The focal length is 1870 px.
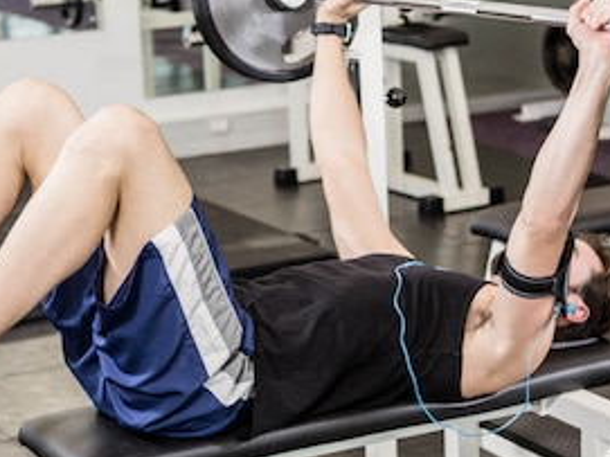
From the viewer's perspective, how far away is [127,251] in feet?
8.73

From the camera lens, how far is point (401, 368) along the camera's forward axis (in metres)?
2.74

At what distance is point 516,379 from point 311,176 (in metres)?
3.32

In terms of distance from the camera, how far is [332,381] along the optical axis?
8.89 ft

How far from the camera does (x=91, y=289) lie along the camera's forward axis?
2689mm

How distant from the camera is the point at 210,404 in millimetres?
2624

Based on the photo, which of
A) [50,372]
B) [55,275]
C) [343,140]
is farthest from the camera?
[50,372]

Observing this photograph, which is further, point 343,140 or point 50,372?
point 50,372

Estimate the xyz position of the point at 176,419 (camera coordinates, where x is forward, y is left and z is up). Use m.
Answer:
(2.63, 0.18, -0.27)

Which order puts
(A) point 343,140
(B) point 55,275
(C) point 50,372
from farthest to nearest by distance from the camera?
(C) point 50,372
(A) point 343,140
(B) point 55,275

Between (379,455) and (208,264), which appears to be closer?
(208,264)

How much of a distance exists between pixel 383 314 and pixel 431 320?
7 cm

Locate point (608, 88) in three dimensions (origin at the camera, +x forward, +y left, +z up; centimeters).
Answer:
(241, -39, 18)

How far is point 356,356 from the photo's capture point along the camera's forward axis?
107 inches

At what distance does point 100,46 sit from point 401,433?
12.7 feet

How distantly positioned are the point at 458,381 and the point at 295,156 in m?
3.39

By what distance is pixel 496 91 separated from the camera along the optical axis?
714cm

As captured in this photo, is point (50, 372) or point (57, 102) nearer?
point (57, 102)

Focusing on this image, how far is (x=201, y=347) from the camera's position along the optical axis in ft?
8.64

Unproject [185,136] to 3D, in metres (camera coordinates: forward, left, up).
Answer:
(6.56, 0.42, 0.32)

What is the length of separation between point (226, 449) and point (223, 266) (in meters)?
0.27

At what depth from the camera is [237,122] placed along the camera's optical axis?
6638 millimetres

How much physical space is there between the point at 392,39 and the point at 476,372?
10.3 feet
